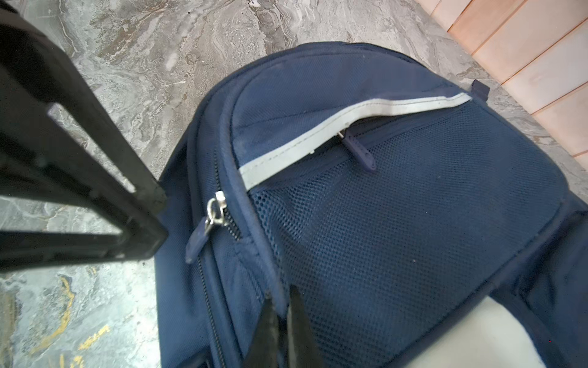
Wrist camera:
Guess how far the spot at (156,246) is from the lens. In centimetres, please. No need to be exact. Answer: 9 centimetres.
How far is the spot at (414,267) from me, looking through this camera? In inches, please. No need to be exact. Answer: 4 inches.
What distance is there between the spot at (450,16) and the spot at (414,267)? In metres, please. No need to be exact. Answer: 0.50 metres.
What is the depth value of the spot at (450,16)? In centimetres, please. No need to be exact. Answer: 39 centimetres.
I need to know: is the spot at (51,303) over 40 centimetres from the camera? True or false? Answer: False.
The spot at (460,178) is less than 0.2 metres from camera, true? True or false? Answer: True.
